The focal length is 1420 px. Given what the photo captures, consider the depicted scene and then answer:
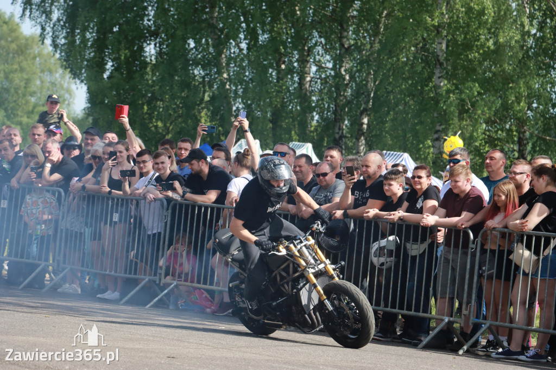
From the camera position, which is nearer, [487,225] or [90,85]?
[487,225]

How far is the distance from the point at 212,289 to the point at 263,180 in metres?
3.99

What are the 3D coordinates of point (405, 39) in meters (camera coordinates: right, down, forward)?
(3.74, -4.25, 41.50)

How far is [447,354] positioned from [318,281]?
159 centimetres

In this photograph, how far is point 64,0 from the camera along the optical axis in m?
55.1

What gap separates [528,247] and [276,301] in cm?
265

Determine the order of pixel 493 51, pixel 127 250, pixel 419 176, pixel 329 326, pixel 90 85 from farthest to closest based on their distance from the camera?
pixel 90 85 > pixel 493 51 > pixel 127 250 > pixel 419 176 > pixel 329 326

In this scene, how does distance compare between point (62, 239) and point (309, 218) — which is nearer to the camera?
point (309, 218)

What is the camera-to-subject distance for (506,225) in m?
14.8

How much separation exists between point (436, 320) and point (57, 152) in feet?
24.2

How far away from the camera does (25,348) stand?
442 inches

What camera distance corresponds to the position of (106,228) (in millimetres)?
19656

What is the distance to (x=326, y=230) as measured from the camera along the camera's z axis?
16.0m

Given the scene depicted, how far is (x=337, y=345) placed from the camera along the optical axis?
1412 centimetres

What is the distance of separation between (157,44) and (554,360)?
40707mm

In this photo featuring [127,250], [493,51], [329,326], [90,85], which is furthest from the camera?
[90,85]

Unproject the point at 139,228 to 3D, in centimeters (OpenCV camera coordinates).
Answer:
(-187, 59, 1922)

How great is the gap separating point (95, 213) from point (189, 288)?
6.19 ft

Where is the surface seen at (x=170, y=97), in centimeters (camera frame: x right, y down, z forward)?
(-369, -300, 4878)

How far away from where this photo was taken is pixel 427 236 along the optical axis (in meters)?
15.7

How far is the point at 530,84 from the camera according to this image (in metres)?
41.0

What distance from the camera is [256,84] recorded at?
149ft

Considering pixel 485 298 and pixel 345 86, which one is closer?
pixel 485 298
